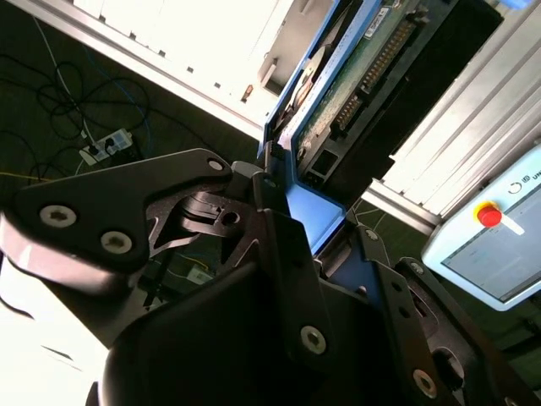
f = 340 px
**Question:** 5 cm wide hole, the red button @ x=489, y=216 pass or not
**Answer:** yes

